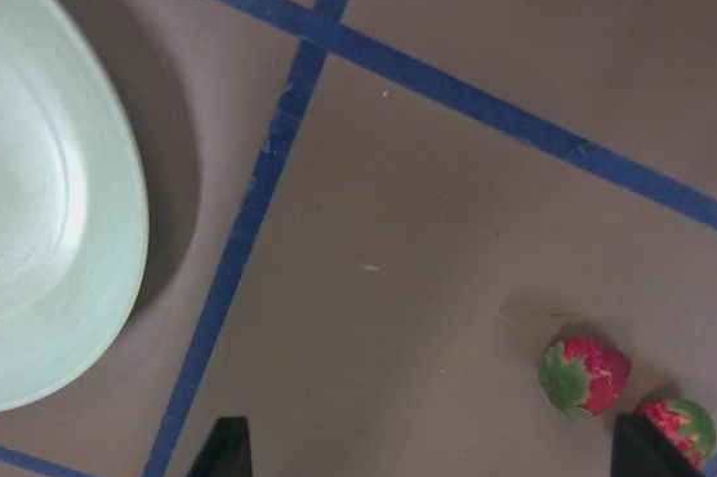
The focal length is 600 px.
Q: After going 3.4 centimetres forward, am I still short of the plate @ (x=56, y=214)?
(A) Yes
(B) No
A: (A) Yes
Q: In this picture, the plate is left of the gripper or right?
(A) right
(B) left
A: (B) left
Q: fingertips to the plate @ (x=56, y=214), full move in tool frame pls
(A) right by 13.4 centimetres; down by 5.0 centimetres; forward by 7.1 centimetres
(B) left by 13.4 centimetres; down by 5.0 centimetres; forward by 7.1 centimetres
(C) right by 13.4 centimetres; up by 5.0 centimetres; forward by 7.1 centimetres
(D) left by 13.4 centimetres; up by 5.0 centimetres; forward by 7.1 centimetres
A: (D) left by 13.4 centimetres; up by 5.0 centimetres; forward by 7.1 centimetres
